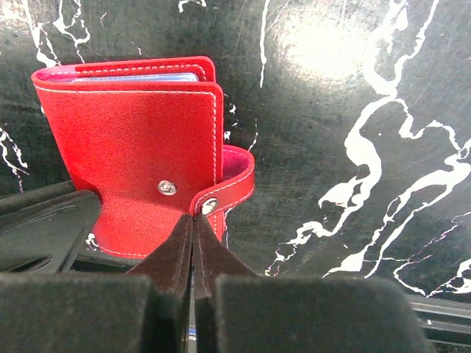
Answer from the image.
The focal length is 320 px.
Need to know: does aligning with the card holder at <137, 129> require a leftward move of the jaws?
yes
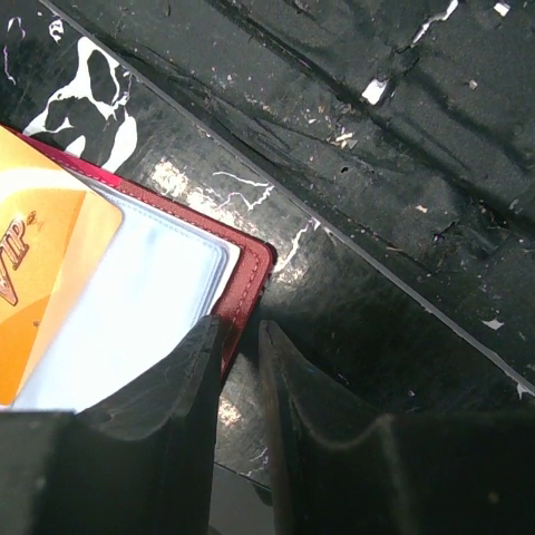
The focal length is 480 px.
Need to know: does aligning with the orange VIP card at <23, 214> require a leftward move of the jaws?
yes
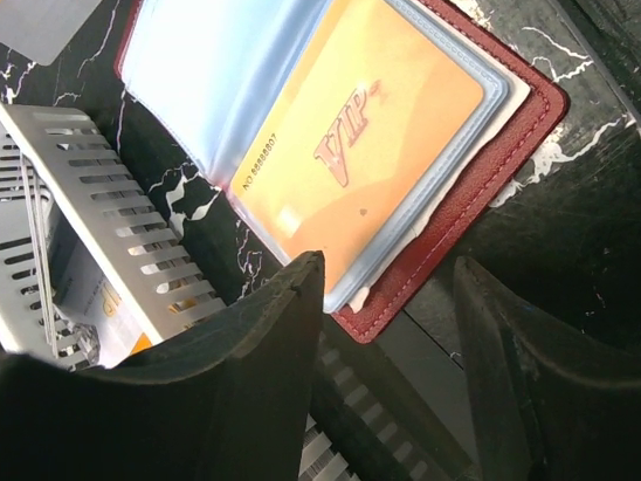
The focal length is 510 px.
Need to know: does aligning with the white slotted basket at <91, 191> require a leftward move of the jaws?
yes
